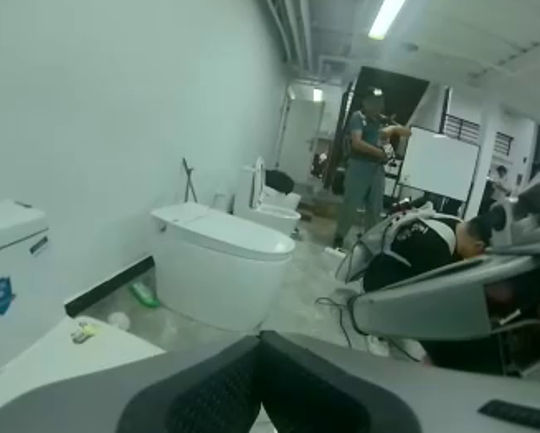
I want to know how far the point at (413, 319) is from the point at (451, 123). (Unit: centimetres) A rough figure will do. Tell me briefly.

Roughly 518 centimeters in a straight line.

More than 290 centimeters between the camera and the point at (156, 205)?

no

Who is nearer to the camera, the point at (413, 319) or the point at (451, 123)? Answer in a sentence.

The point at (413, 319) is closest.

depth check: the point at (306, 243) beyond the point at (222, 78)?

yes

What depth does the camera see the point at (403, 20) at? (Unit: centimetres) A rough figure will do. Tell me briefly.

234 centimeters or so.

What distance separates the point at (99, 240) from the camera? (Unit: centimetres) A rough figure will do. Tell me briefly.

About 104 centimeters.

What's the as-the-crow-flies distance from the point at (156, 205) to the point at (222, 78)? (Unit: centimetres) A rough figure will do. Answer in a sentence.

I get 123 centimeters.

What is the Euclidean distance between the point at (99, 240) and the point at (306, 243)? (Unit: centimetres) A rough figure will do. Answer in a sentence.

I'd say 204 centimeters.

